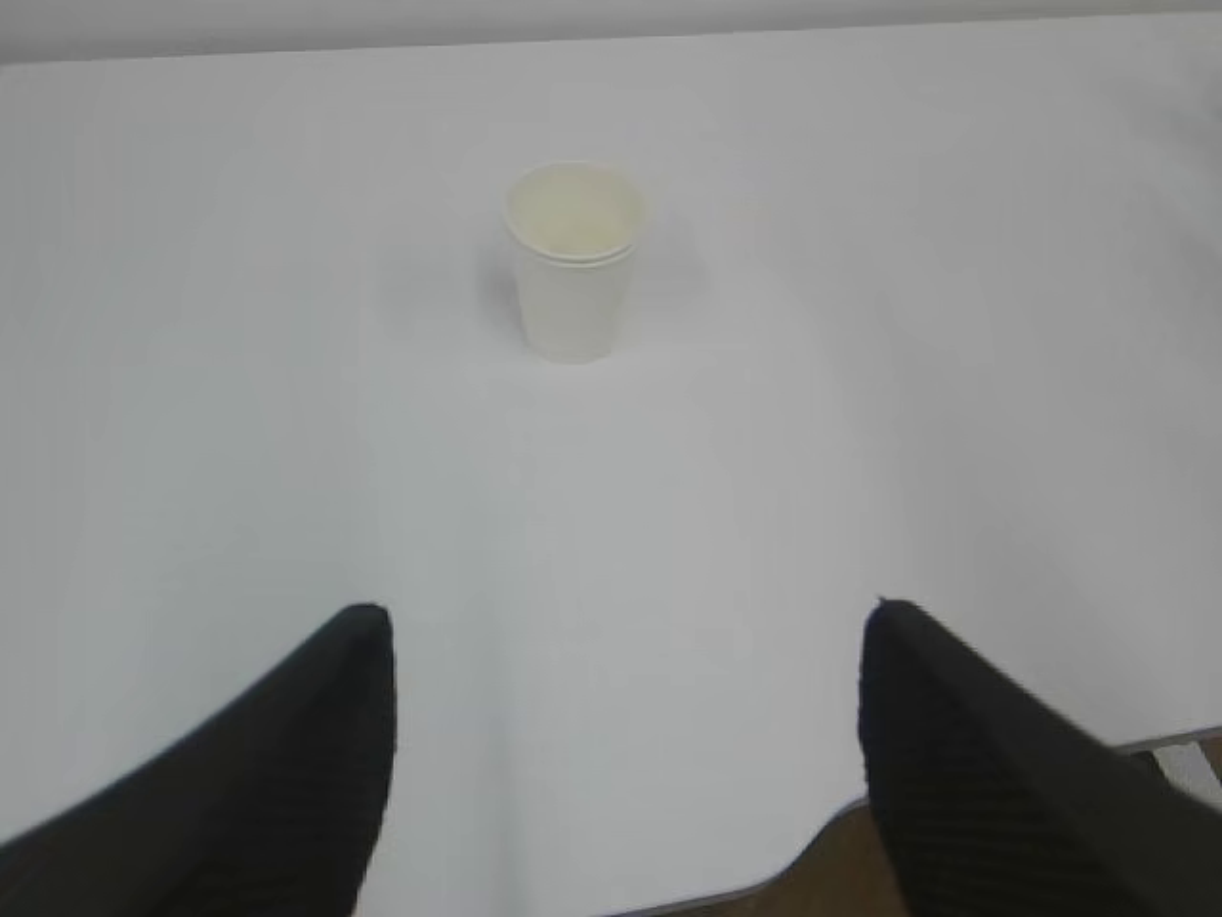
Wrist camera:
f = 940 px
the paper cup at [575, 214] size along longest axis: 10.4 centimeters
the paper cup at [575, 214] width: 5.8 centimeters
